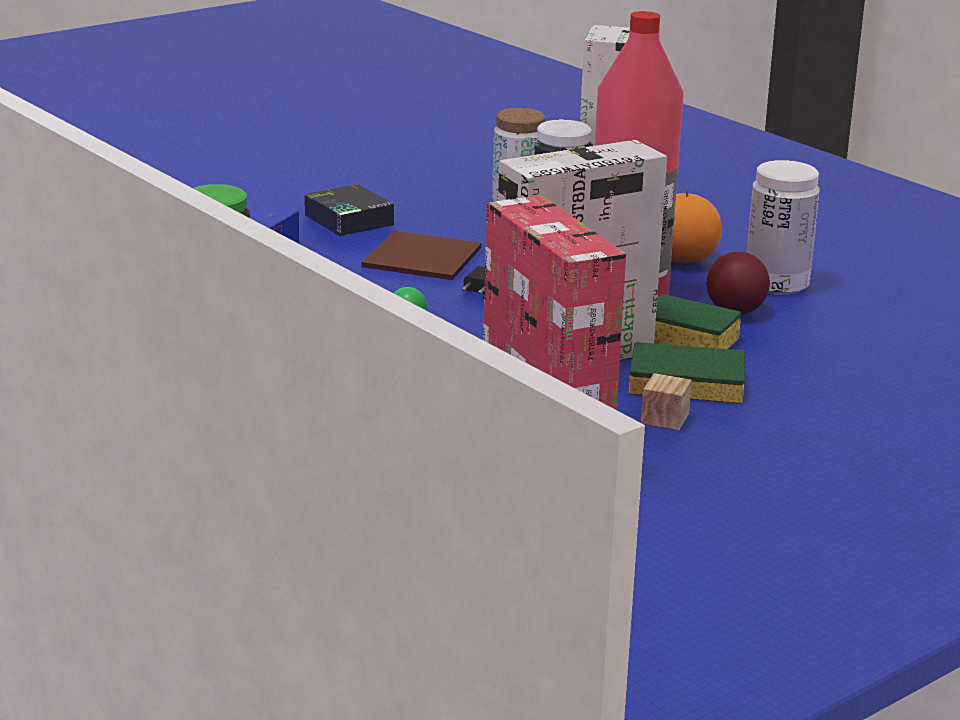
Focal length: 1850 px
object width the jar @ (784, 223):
0.07 meters.
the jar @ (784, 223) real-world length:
0.14 meters.
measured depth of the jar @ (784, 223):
1.97 meters.
